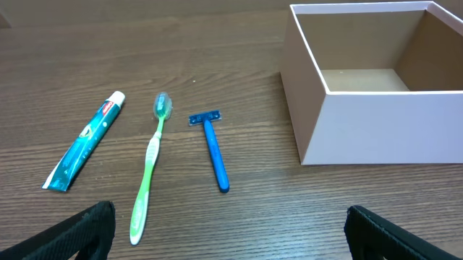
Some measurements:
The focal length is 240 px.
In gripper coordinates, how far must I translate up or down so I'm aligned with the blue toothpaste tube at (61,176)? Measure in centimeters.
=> It's 7.9 centimeters down in the gripper's frame.
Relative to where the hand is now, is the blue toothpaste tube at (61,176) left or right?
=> Left for the blue toothpaste tube at (61,176).
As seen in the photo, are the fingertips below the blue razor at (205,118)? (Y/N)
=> Y.
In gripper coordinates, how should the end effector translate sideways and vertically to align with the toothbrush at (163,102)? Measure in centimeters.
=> It's 9.2 centimeters to the left and 2.9 centimeters down in the gripper's frame.
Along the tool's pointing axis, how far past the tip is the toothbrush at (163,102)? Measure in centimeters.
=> It's 22.1 centimeters.
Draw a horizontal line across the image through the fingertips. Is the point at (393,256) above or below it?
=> In the image, the point at (393,256) is below the fingertips.
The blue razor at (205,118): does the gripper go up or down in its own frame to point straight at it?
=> For pointing at the blue razor at (205,118), the required vertical shift in the end effector's frame is down.
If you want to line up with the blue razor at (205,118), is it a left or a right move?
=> Left for the blue razor at (205,118).
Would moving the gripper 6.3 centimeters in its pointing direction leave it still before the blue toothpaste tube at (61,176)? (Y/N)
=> Y
